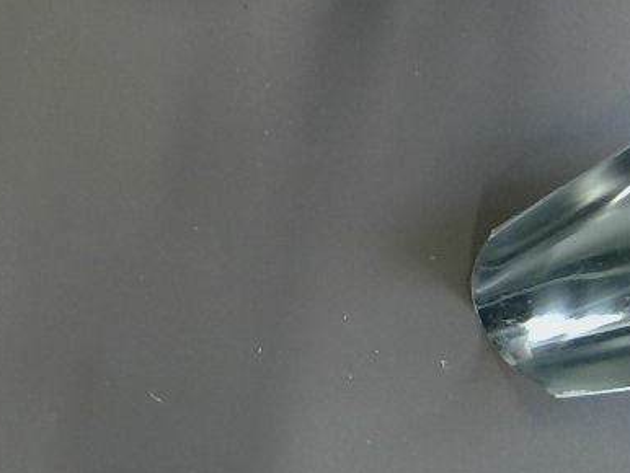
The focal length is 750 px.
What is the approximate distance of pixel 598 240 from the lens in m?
0.300

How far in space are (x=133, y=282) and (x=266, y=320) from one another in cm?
5.8

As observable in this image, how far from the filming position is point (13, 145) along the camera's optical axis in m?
0.314

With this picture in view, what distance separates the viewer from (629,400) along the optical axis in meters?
0.315

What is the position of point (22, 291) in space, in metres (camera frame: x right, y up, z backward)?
(-0.122, -0.023, -0.313)

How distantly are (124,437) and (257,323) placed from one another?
0.071 metres

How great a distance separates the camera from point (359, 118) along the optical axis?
1.036 feet

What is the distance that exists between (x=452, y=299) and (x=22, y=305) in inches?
7.04

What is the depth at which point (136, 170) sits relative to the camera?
1.032 feet

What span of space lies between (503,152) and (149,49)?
0.156 meters

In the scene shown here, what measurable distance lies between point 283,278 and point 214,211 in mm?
40

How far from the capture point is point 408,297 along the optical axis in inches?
12.39

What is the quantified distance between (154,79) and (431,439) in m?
0.189

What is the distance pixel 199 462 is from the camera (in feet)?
1.026

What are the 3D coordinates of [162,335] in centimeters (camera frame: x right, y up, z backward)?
(-6.3, -4.1, -31.4)

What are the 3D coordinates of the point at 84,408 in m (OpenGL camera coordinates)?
(-0.095, -0.071, -0.313)

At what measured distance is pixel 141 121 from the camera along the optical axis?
1.033ft

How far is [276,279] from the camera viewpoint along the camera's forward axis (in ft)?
1.031
